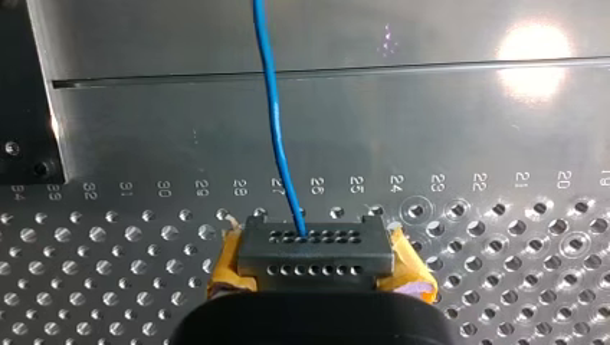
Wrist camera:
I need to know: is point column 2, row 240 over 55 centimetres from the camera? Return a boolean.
False
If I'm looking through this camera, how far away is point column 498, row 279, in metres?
Around 0.230 metres.
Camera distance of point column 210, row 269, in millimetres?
Around 240 millimetres.
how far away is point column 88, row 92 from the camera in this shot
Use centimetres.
Around 21.4 centimetres.
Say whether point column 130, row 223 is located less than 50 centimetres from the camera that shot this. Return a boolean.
True
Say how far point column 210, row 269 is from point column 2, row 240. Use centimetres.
Around 11.8 centimetres.
